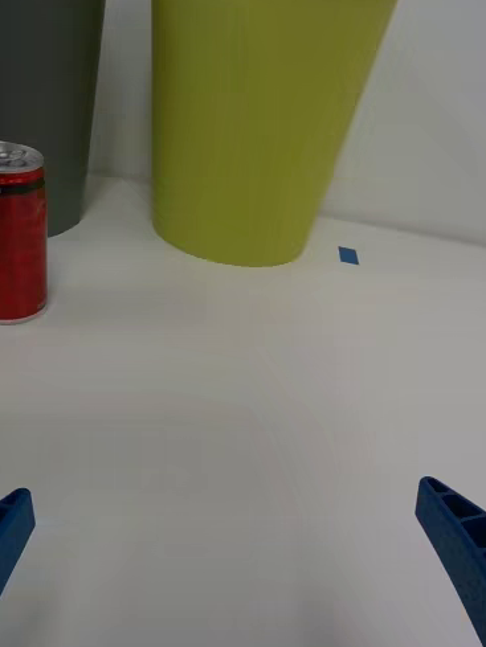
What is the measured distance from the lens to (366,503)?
269 millimetres

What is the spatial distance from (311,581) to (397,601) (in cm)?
3.9

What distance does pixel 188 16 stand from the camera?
0.370 metres

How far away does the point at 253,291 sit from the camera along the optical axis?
436 mm

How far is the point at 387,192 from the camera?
60.1cm

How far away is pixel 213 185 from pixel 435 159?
0.934 ft

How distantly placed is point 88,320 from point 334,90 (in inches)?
9.81

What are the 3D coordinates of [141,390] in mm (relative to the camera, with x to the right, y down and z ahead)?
(-61, 41, 308)

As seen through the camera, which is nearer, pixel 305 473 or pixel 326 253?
pixel 305 473

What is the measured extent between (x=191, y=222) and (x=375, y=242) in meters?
0.226

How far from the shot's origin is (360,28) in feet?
1.225

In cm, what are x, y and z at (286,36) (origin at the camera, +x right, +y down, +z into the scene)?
(2.9, -19.4, 35.8)

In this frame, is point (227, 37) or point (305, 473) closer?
point (305, 473)

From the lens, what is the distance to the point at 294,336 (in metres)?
0.391

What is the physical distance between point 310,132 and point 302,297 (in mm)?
130

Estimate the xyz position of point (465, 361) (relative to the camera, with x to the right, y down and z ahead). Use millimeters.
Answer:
(172, 30, 405)

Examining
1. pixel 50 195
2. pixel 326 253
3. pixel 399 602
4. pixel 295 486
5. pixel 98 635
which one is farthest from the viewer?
pixel 326 253

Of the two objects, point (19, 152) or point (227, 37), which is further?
point (227, 37)

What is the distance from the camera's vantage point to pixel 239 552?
0.757ft

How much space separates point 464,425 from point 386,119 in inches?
13.91

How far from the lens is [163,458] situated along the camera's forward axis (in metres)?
0.268

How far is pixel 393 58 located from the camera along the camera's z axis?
52.5cm

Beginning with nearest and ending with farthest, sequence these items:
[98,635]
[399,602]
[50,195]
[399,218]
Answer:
[98,635] < [399,602] < [50,195] < [399,218]
